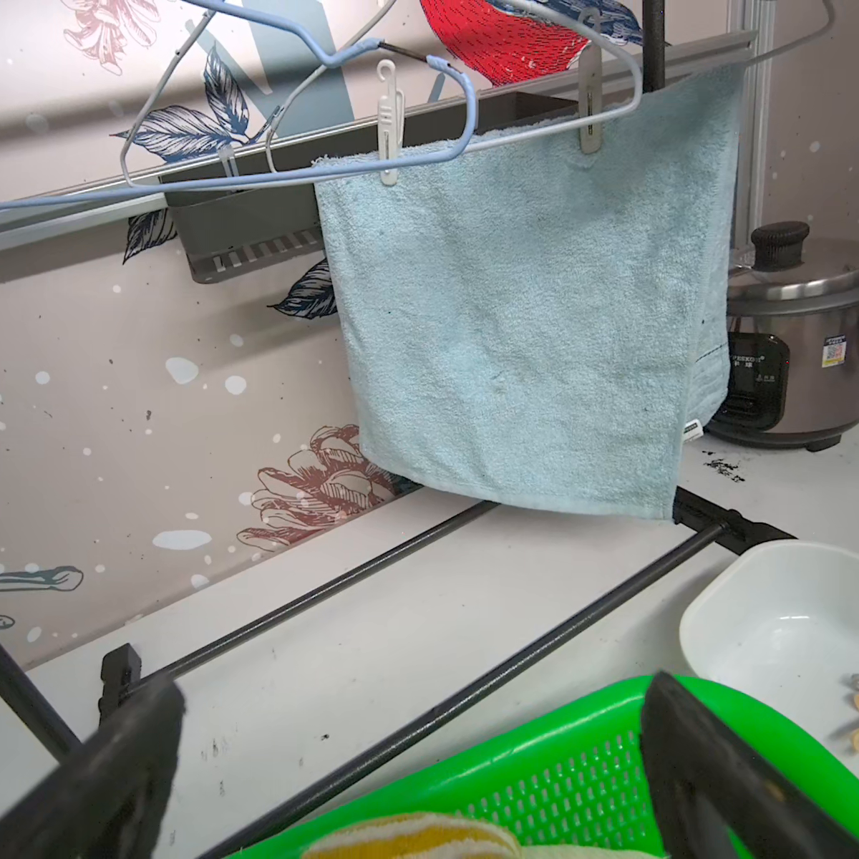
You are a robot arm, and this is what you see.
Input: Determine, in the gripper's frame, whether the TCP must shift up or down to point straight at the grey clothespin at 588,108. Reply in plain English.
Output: For pointing at the grey clothespin at 588,108, the required vertical shift in gripper coordinates is up.
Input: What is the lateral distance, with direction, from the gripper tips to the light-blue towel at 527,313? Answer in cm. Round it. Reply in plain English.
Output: To line the gripper up with the light-blue towel at 527,313, it needs to move 10 cm right.
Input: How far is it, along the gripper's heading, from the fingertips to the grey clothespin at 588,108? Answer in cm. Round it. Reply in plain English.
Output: The remaining forward travel before the fingers are even with the grey clothespin at 588,108 is 32 cm.
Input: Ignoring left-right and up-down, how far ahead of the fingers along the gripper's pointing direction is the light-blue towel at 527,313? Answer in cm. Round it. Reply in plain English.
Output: For the fingertips to be even with the light-blue towel at 527,313, the arm must advance 33 cm.
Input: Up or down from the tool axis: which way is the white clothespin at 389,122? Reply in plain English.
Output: For pointing at the white clothespin at 389,122, the required vertical shift in the tool frame is up.
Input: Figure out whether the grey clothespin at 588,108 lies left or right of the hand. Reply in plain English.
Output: From the hand's current position, the grey clothespin at 588,108 is to the right.
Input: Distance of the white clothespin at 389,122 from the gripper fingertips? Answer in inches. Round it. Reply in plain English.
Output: The distance separating the white clothespin at 389,122 from the fingertips is 14 in.
